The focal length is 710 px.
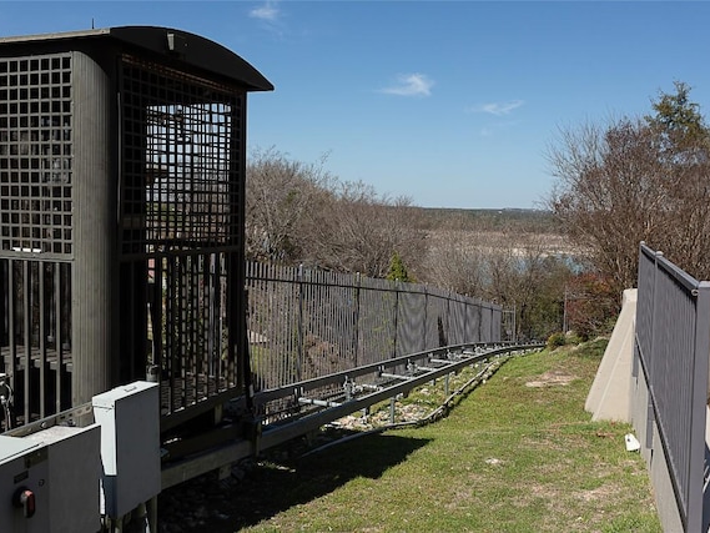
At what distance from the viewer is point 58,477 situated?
11.7 ft

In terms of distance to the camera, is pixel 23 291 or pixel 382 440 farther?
pixel 382 440

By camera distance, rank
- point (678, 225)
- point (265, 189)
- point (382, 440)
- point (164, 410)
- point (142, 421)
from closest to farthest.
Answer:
point (142, 421)
point (164, 410)
point (382, 440)
point (678, 225)
point (265, 189)

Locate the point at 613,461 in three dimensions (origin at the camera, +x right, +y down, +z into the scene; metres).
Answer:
(2.55, 1.92, 6.94)

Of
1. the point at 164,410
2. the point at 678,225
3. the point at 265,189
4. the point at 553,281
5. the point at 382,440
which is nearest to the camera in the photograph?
the point at 164,410

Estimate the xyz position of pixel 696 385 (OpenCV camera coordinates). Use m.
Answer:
(1.89, 0.65, 3.89)

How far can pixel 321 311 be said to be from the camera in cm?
1016

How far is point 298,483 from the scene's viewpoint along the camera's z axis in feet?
22.3

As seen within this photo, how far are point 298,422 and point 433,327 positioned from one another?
894 centimetres

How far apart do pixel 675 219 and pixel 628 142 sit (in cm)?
278

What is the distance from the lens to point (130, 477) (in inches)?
171

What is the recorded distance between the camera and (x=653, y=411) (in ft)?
20.5

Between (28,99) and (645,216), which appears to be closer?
(28,99)

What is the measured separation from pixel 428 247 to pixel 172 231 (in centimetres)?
3458

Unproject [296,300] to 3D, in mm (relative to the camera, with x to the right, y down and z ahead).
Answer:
(-780, 449, 9414)

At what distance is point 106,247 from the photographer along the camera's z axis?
4.86 m

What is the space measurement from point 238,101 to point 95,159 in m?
1.93

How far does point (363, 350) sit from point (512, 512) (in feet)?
20.3

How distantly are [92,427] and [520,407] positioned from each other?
8541 millimetres

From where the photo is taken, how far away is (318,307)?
1006 cm

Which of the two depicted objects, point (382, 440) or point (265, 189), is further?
point (265, 189)

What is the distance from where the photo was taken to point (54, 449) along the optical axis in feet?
11.6

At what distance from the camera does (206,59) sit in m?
5.68
